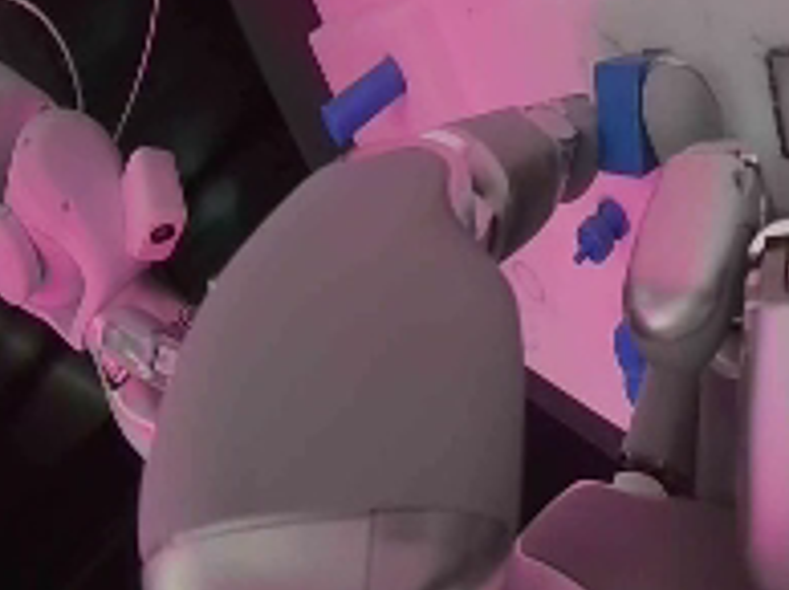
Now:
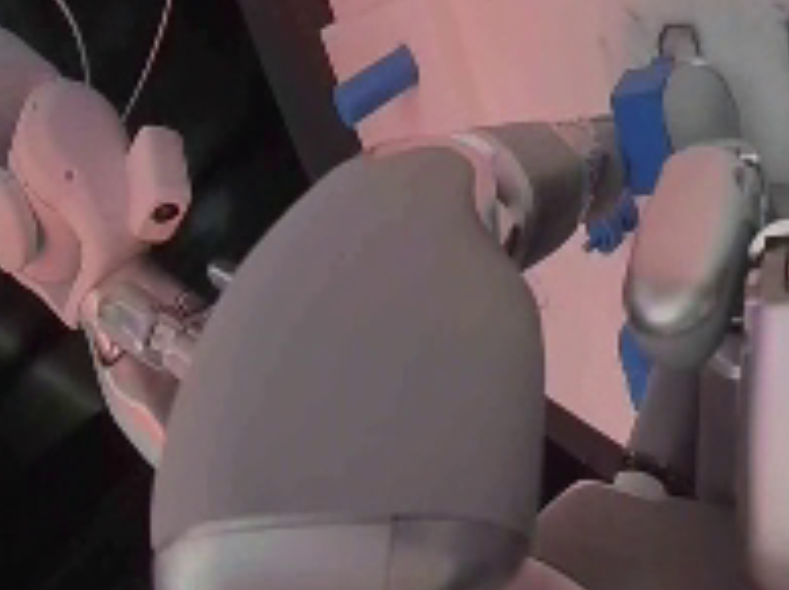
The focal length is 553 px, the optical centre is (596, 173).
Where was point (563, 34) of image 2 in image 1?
[544, 51]
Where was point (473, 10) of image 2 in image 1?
[455, 22]
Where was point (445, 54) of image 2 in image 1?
[432, 66]
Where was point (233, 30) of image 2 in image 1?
[226, 25]
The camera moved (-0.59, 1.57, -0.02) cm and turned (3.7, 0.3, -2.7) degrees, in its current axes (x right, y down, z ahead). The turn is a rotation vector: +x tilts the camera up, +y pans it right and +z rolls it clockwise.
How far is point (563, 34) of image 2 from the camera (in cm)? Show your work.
Match in image 1: (544, 51)
Lens distortion: too large to triangulate
Depth ≈ 18.2 cm
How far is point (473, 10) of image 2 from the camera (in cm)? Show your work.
Match in image 1: (455, 22)
Lens distortion: too large to triangulate
Depth ≈ 21.6 cm
